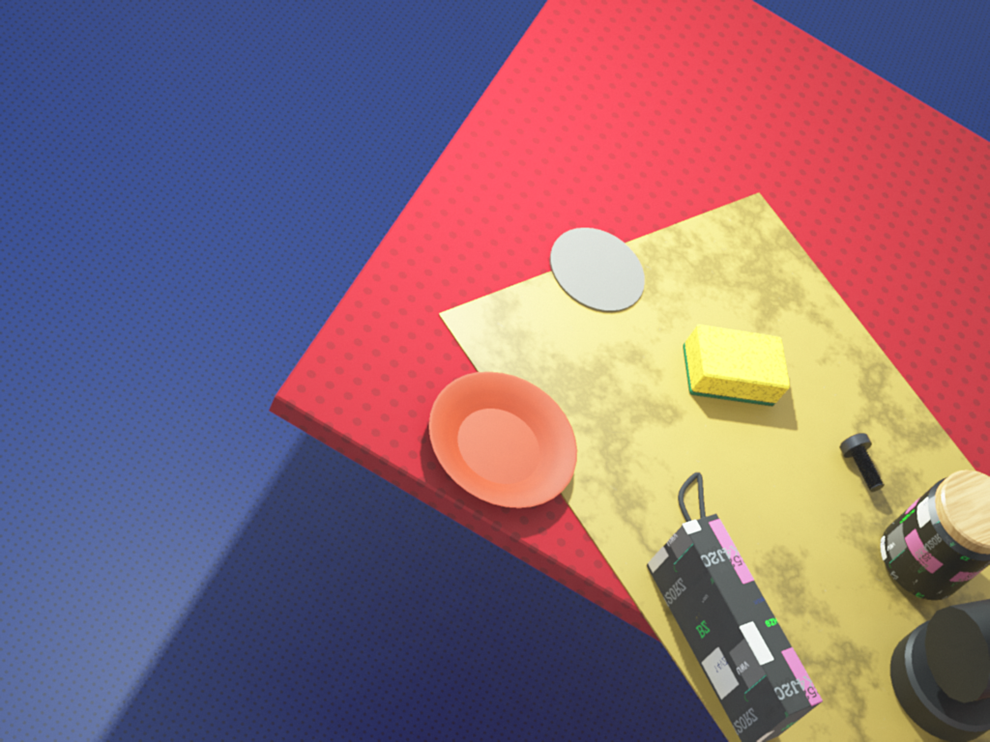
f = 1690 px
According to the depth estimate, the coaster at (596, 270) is 169 centimeters from the camera.
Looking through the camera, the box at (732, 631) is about 143 centimeters away.
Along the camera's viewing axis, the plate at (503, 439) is 154 centimeters out.
